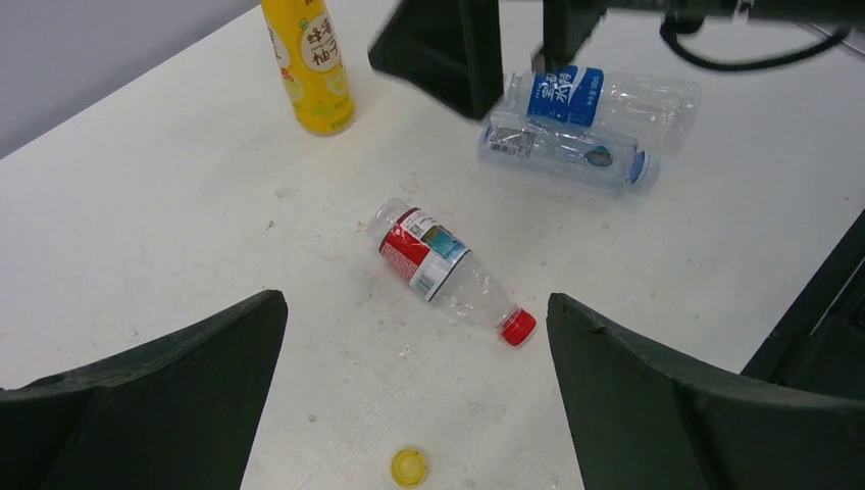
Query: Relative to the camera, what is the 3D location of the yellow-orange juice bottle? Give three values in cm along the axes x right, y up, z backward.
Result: [-10.9, 17.5, -41.2]
